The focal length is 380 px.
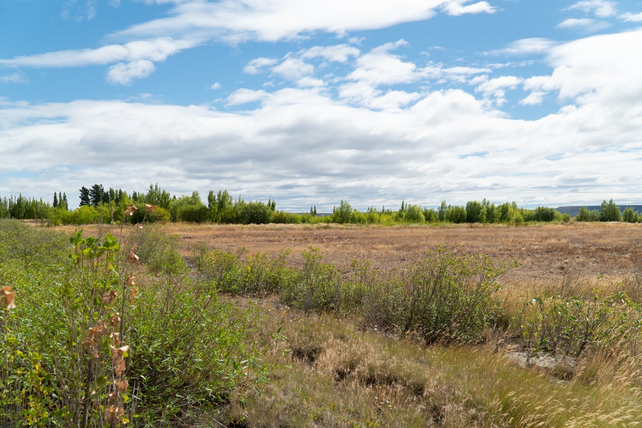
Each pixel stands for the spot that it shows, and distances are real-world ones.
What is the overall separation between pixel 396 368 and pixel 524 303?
3.29 metres

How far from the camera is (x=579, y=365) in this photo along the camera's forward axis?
5.27 meters

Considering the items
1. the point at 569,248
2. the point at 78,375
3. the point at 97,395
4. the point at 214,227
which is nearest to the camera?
the point at 97,395

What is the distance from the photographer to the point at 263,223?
69.9 meters

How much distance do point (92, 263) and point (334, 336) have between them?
448 centimetres

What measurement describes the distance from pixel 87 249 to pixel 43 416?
1.19 meters

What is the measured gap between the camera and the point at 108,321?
2.41 m

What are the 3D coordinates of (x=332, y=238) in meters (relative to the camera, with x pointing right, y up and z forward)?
(0.99, -2.12, 32.94)

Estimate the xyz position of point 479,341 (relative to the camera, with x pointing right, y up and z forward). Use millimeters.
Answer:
(2573, -2070, 6227)

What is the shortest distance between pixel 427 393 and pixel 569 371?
2469mm

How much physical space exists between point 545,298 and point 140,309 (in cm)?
646

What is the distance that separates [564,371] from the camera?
5191mm

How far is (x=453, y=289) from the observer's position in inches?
263

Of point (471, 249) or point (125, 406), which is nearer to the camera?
point (125, 406)

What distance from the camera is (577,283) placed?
9.39 meters

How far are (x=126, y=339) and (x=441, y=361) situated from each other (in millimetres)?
3825

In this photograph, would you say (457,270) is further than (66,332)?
Yes

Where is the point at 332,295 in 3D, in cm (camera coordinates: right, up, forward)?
(25, -184, 859)

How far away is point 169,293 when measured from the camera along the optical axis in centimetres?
403

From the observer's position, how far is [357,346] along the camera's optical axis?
209 inches

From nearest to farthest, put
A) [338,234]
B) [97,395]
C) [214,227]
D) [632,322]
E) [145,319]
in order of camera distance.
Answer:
[97,395], [145,319], [632,322], [338,234], [214,227]

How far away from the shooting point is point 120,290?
9.64 ft

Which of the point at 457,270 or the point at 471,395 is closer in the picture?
the point at 471,395
